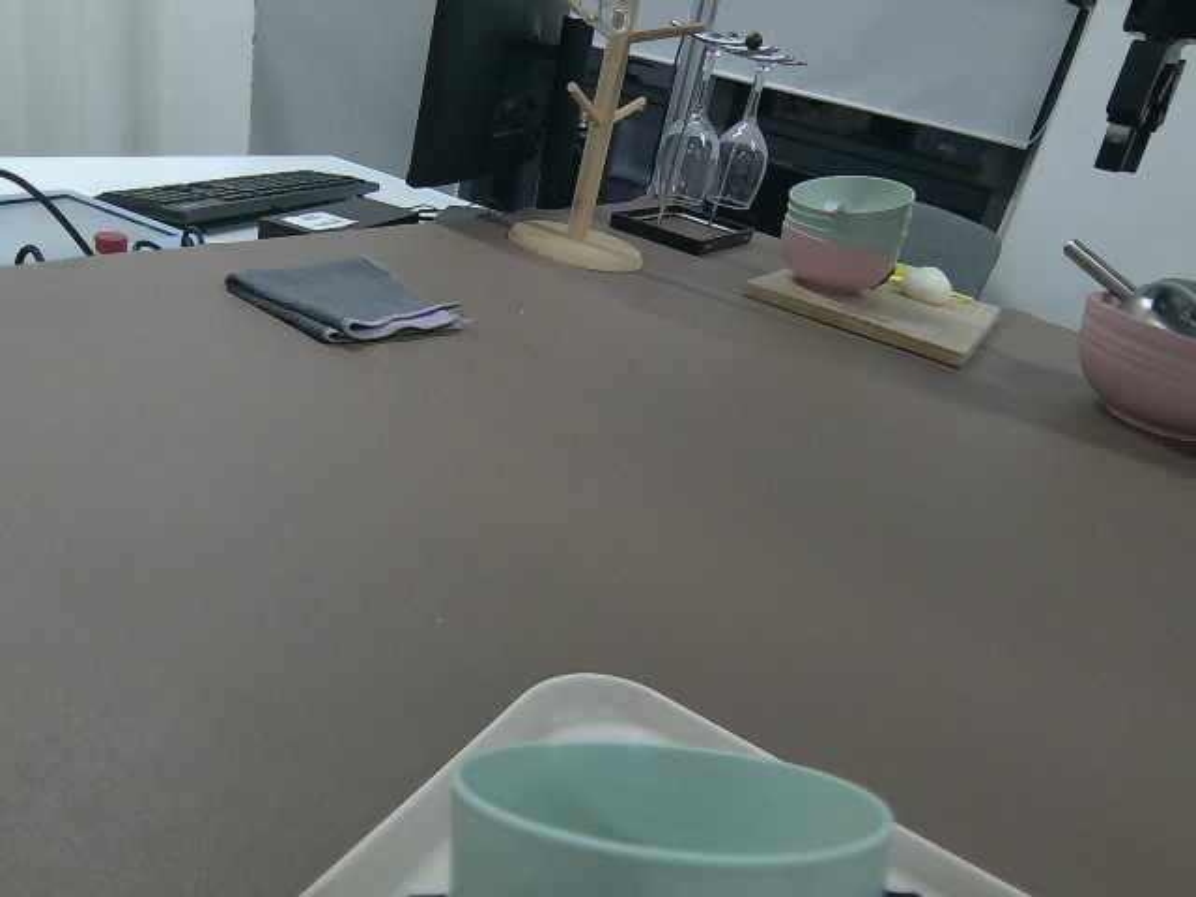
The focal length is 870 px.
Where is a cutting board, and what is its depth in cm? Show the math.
Position in the image: (944, 335)
Edges: (751, 298), (984, 337)
Apparent span = √((984 − 751)² + (337 − 298)²) = 236 px
Physical span ≈ 25.6 cm
Distance from the camera = focal length × physical span ÷ apparent span = 870 × 25.6 ÷ 236 = 94.4 cm
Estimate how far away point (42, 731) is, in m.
0.251
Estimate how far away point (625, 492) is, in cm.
46.4
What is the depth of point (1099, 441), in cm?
73.6
